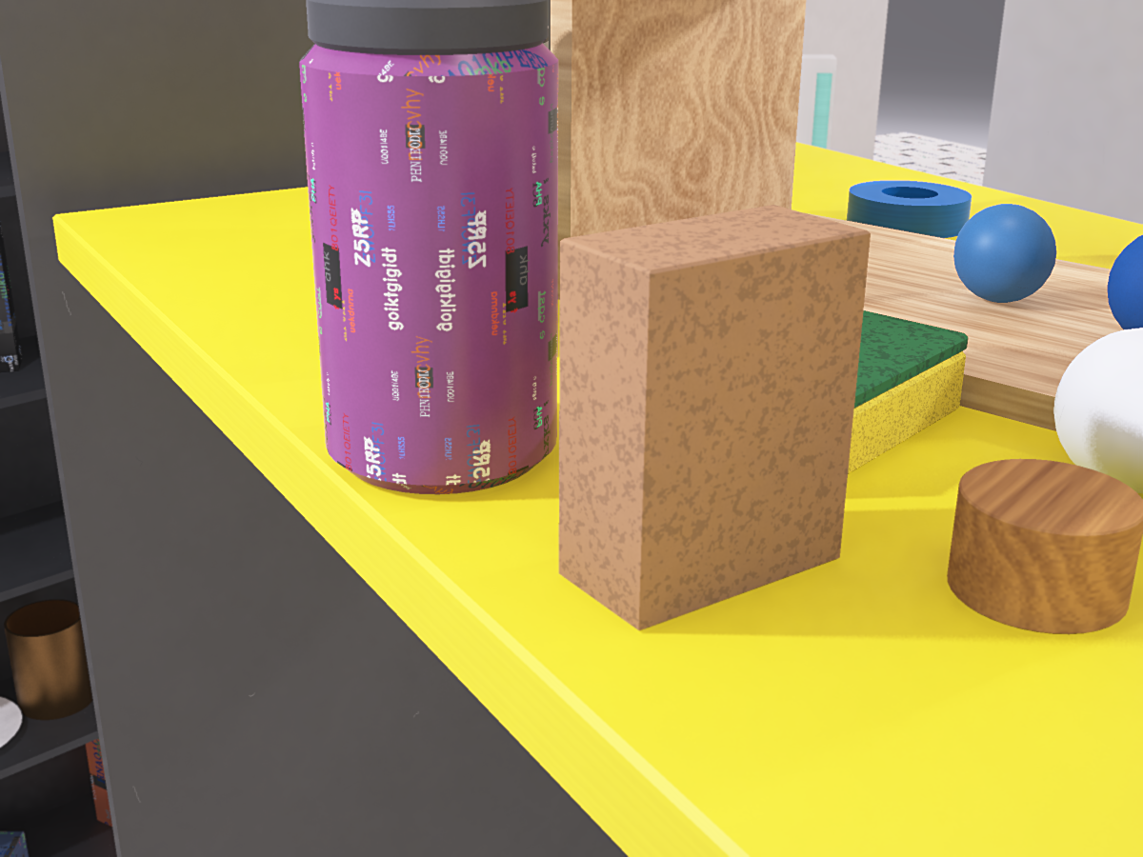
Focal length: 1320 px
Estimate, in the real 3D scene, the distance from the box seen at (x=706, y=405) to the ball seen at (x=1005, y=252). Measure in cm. 27.7cm
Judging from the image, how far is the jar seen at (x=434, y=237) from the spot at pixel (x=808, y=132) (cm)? 215.7cm
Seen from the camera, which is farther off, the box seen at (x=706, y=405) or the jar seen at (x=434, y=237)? the jar
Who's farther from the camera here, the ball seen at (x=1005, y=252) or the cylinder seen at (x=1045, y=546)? the ball
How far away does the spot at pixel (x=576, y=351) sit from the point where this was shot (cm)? 34.3cm
